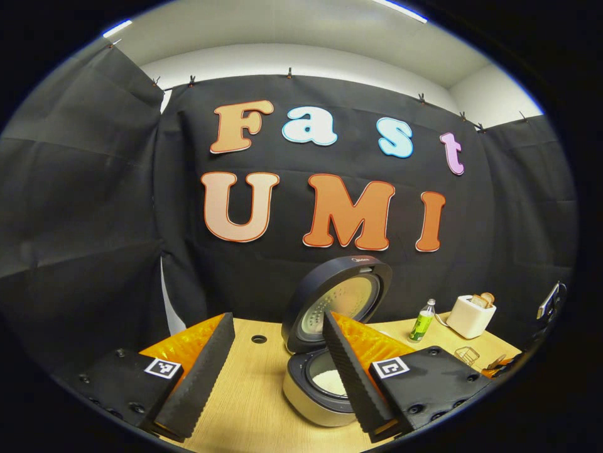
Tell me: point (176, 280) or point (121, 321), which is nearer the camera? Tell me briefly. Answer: Point (121, 321).
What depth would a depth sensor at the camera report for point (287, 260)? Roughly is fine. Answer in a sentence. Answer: Its depth is about 77 cm.
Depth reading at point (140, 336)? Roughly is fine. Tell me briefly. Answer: About 53 cm.
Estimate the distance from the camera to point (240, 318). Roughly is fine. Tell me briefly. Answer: Close to 83 cm.
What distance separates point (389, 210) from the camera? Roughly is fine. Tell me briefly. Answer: 74 cm.
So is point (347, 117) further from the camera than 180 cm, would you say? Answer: No
